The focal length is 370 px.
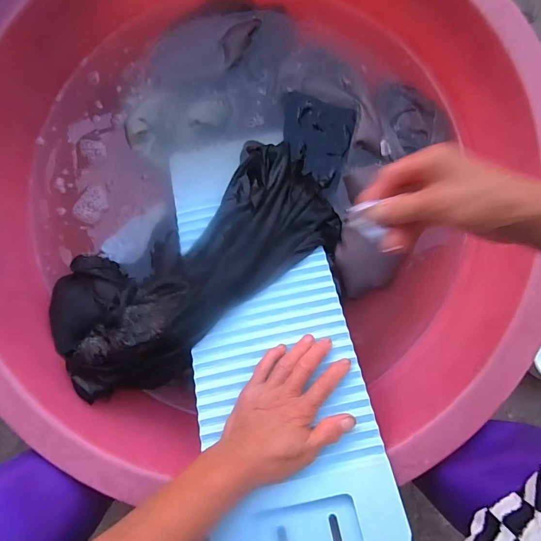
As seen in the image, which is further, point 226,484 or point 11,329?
point 11,329

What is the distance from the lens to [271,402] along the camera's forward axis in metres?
0.37

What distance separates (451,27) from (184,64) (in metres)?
0.34

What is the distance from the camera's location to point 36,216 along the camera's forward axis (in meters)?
0.51

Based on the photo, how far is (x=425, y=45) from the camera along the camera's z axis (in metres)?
0.47

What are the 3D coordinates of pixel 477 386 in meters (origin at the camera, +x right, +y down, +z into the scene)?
(0.213, 0.119, 0.383)

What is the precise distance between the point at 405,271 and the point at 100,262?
1.466 feet

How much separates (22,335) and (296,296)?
1.074 ft

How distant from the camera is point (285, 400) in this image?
0.37 meters

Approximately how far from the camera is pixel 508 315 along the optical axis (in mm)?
397

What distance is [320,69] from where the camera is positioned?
51.0 cm

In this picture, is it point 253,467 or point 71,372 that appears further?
point 71,372

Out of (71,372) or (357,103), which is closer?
(71,372)

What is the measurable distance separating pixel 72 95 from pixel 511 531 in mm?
680

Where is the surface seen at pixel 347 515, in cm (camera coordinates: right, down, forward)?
(7.2, 22.9, 34.9)

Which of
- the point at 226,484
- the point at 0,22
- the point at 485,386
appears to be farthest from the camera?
the point at 0,22

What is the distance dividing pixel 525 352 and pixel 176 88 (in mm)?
532

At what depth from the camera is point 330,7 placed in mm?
513

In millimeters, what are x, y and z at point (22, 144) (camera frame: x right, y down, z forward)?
(-326, -166, 489)

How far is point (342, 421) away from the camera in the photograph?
14.28 inches

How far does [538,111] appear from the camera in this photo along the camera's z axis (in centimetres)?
40.1

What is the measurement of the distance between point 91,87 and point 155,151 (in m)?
0.13

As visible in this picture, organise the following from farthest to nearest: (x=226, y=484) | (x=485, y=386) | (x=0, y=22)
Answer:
(x=0, y=22), (x=485, y=386), (x=226, y=484)
